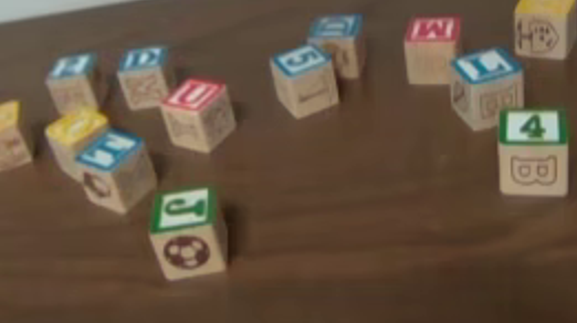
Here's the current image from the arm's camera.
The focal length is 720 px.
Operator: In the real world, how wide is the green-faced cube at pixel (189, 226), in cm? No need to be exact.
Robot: Around 3 cm, I'd say.
